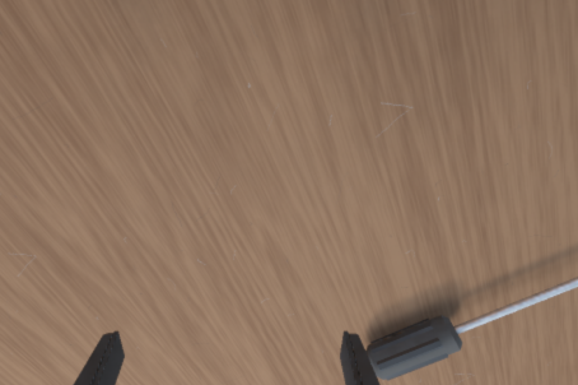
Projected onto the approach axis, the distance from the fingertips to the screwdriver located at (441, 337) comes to 55 mm.
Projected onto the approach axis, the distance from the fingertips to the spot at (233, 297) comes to 70 mm.
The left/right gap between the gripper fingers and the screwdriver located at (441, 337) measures 107 mm to the right.
